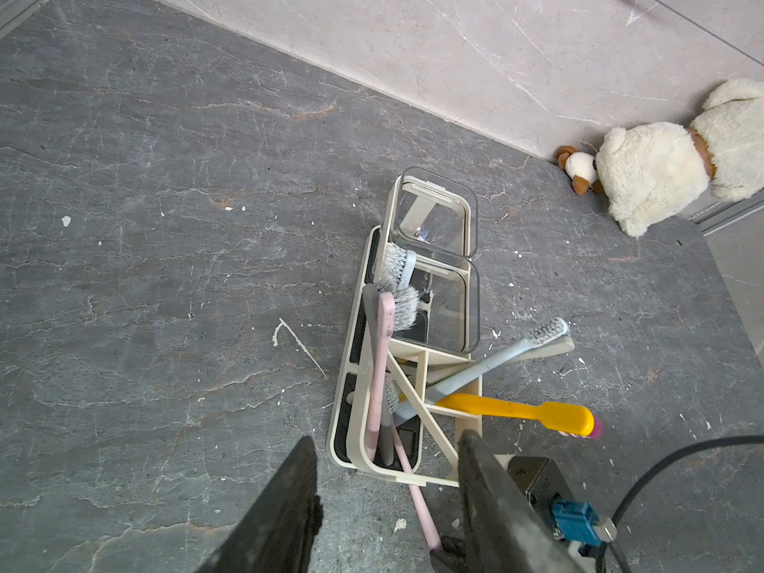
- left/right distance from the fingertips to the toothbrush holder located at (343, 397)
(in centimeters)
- Left by 4.0 centimeters
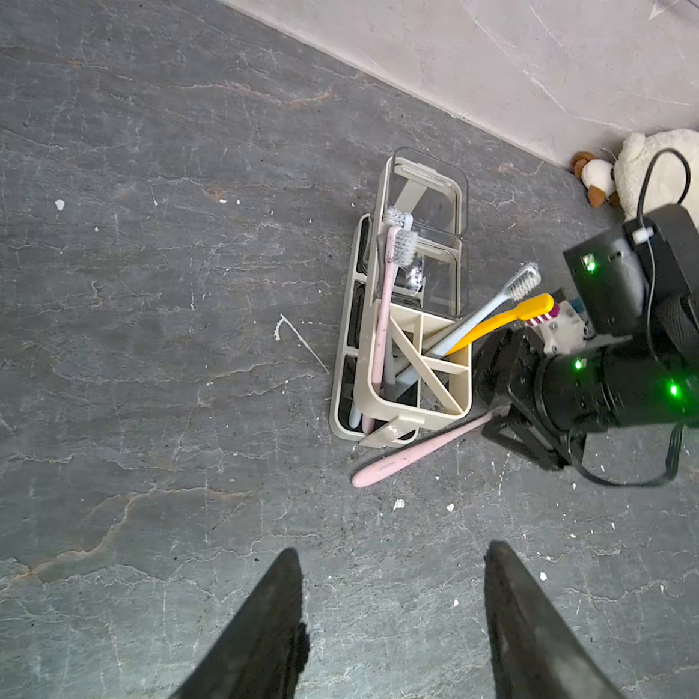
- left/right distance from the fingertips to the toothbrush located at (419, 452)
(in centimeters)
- Right by 2.3 centimeters
